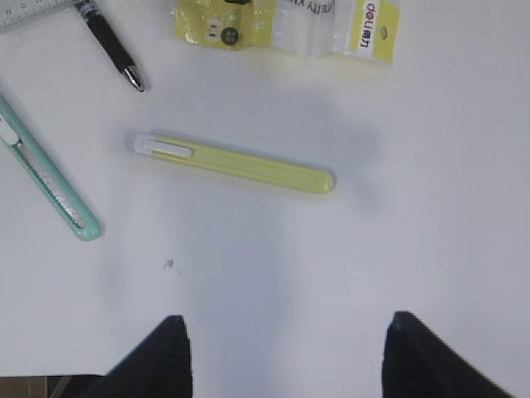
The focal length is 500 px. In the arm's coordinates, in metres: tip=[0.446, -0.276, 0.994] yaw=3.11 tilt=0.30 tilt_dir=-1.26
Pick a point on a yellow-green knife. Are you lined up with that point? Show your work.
Yellow-green knife: pixel (192, 154)
Going straight down, the gripper lands at: (309, 219)
Gap right in the picture ≈ -0.074 m
Gap up in the picture ≈ 0.042 m
Picture right, in the arm's axes = (cos(yaw), sin(yaw)) = (cos(3.11), sin(3.11)) = (-1.000, 0.032)
Picture up, in the arm's axes = (-sin(yaw), cos(yaw)) = (-0.032, -1.000)
Move = gap right × picture right + gap up × picture up = -0.074 × (-1.000, 0.032) + 0.042 × (-0.032, -1.000) = (0.073, -0.044) m
Goal = tip + move = (0.446, -0.276) + (0.073, -0.044) = (0.519, -0.320) m
Length of the move = √(0.073² + (-0.044)²) = 0.085 m
Lined up (within 0.02 m)? 0.085 ≥ 0.02, so no
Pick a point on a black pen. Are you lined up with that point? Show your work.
Black pen: pixel (114, 46)
Going straight down, the gripper lands at: (309, 219)
Gap right in the picture ≈ -0.125 m
Gap up in the picture ≈ 0.109 m
Picture right, in the arm's axes = (cos(yaw), sin(yaw)) = (cos(3.11), sin(3.11)) = (-1.000, 0.032)
Picture up, in the arm's axes = (-sin(yaw), cos(yaw)) = (-0.032, -1.000)
Move = gap right × picture right + gap up × picture up = -0.125 × (-1.000, 0.032) + 0.109 × (-0.032, -1.000) = (0.122, -0.113) m
Goal = tip + move = (0.446, -0.276) + (0.122, -0.113) = (0.568, -0.389) m
Length of the move = √(0.122² + (-0.113)²) = 0.166 m
Lined up (within 0.02 m)? 0.166 ≥ 0.02, so no
